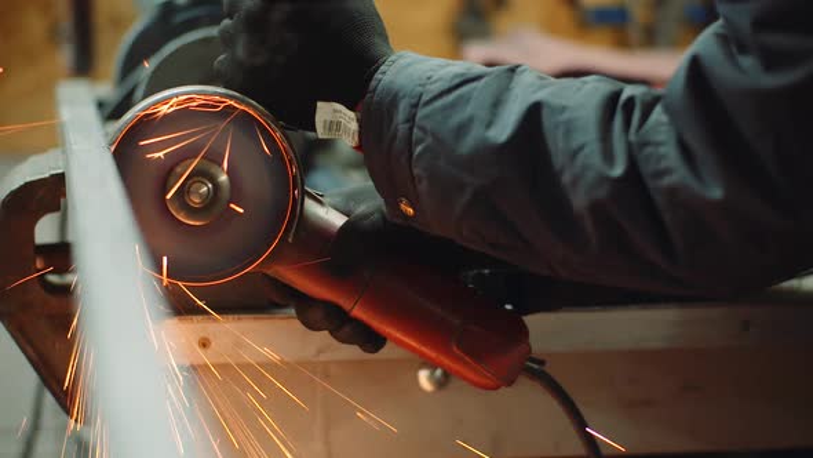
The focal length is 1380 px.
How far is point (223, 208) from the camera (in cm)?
84.9
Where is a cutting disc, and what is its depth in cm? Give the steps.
Location: (207, 182)
Opposite edges: (171, 90), (241, 273)
Span in the image = sqrt((241 - 171)**2 + (273 - 90)**2) = 196 px
Real span ~ 12.0 cm
Depth = focal length * real span / span in the image = 1380 * 12.0 / 196 = 84.5 cm
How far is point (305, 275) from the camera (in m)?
0.901
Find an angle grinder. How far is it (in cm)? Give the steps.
Location: (290, 231)
Opposite edges: (120, 127), (521, 371)
Span in the image = sqrt((521 - 120)**2 + (371 - 127)**2) = 469 px
Real span ~ 29.0 cm
Depth = focal length * real span / span in the image = 1380 * 29.0 / 469 = 85.3 cm
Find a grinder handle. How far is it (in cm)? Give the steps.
Location: (407, 305)
Opposite edges: (285, 244), (522, 366)
Span in the image = sqrt((522 - 285)**2 + (366 - 244)**2) = 267 px
Real span ~ 17.4 cm
Depth = focal length * real span / span in the image = 1380 * 17.4 / 267 = 89.9 cm
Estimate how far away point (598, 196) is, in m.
0.791
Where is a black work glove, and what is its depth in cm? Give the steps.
Location: (365, 251)
Opposite edges: (299, 317), (415, 229)
Span in the image = sqrt((415 - 299)**2 + (317 - 229)**2) = 146 px
Real span ~ 9.7 cm
Depth = focal length * real span / span in the image = 1380 * 9.7 / 146 = 91.7 cm
